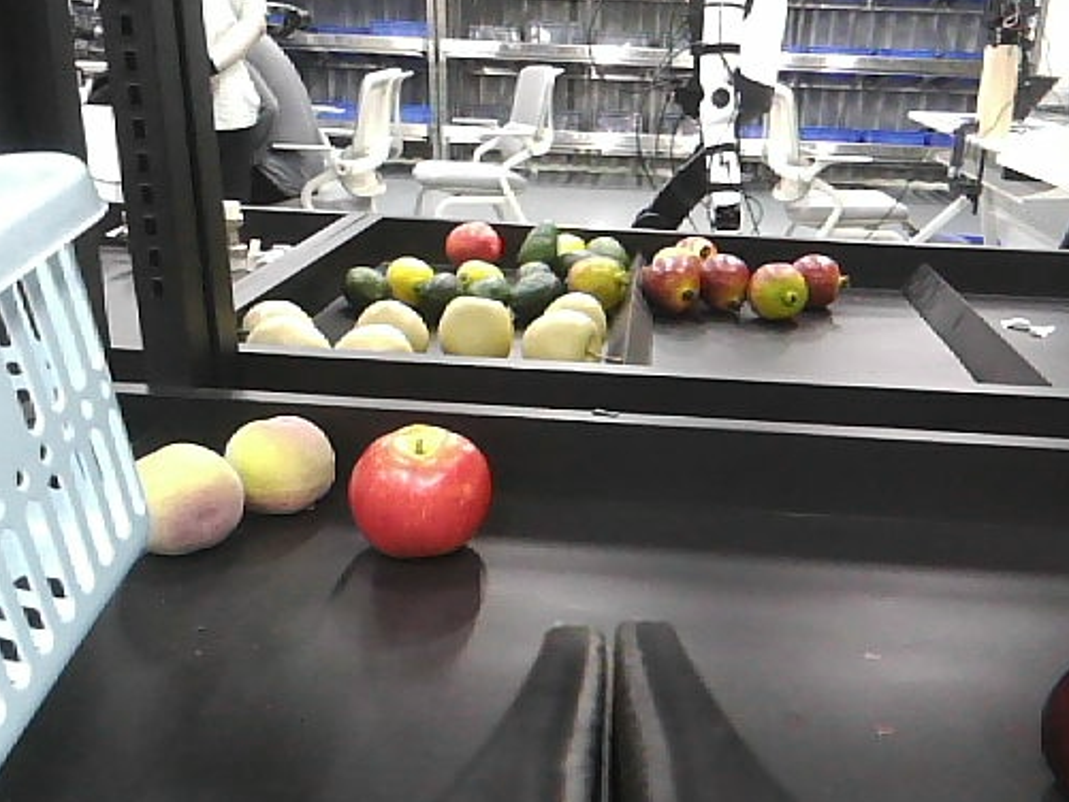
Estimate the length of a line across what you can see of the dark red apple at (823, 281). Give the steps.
Actual size ≈ 7.6 cm
Edge pixels: (814, 252), (831, 304)
Size in pixels = √((831 − 814)² + (304 − 252)²) = 55 px
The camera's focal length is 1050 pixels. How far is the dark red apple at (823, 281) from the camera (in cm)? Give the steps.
Distance = focal length × actual size ÷ size in pixels = 1050 × 7.6 ÷ 55 = 145.1 cm
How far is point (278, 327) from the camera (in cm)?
101.3
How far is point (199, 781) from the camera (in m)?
0.528
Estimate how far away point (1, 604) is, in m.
0.348
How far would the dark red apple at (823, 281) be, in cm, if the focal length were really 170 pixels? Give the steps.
Distance = focal length × actual size ÷ size in pixels = 170 × 7.6 ÷ 55 = 23.5 cm
